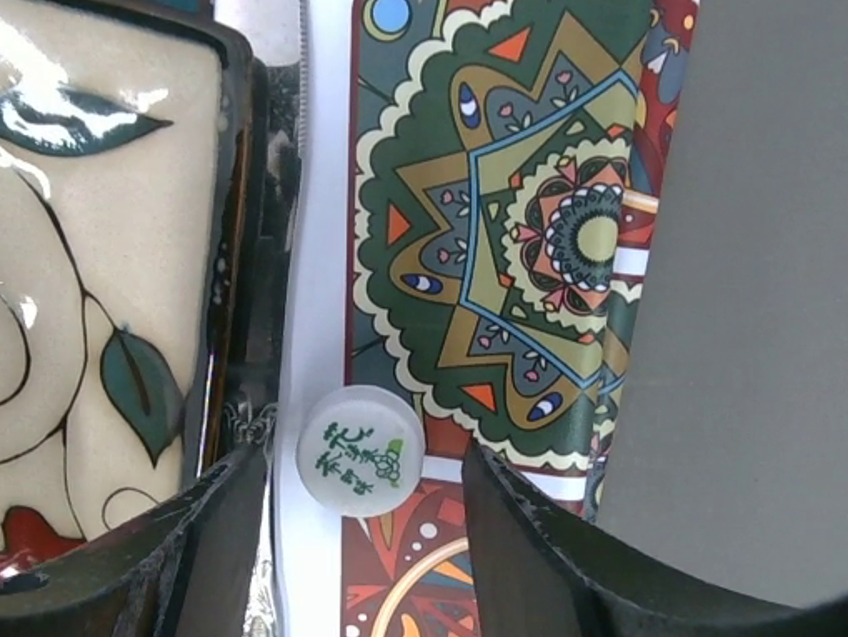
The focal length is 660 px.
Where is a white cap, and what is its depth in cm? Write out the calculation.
Pixel: (359, 457)
Edges: (360, 386), (360, 516)
Size in the image = 516 - 386 = 130 px
Actual size: about 3.0 cm
Distance from the camera = focal length * actual size / size in the image = 660 * 3.0 / 130 = 15.2 cm
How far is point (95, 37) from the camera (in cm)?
12.0
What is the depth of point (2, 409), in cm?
14.4
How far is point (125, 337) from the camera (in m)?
0.137
